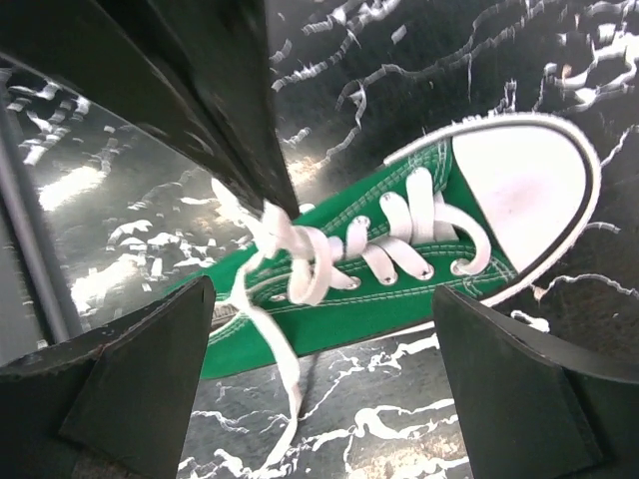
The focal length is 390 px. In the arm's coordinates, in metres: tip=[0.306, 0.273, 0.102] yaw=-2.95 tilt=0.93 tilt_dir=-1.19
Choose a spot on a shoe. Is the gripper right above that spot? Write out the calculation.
Shoe: at (471, 210)
Spot straight below the gripper: (327, 291)
Offset right in the image ≈ 0.061 m
Offset up in the image ≈ 0.035 m
Image right, in the arm's axes = (cos(yaw), sin(yaw)) = (cos(-2.95), sin(-2.95)) = (-0.982, -0.190)
Image up, in the arm's axes = (-sin(yaw), cos(yaw)) = (0.190, -0.982)
Move = offset right * image right + offset up * image up = 0.061 * (-0.982, -0.190) + 0.035 * (0.190, -0.982) = (-0.053, -0.046) m
Target = tip + move = (0.306, 0.273) + (-0.053, -0.046) = (0.253, 0.227) m
Distance to move = sqrt((-0.053)^2 + (-0.046)^2) = 0.070 m
Lined up (within 0.02 m)? 0.070 >= 0.02, so no
